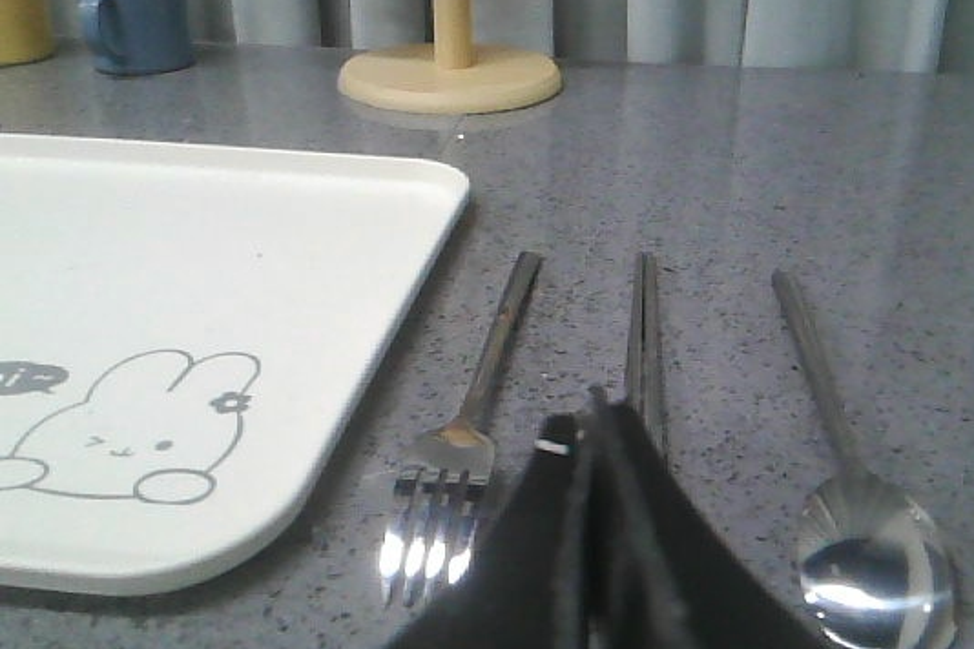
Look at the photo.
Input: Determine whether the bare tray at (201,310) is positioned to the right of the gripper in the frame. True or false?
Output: false
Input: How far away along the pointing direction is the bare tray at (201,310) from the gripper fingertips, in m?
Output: 0.197 metres
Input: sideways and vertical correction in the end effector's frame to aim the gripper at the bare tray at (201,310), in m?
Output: left: 0.140 metres; down: 0.069 metres
